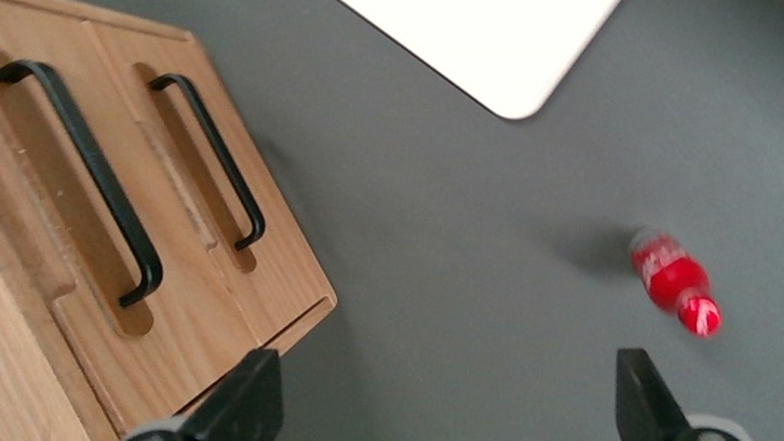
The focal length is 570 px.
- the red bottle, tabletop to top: 18.4 cm
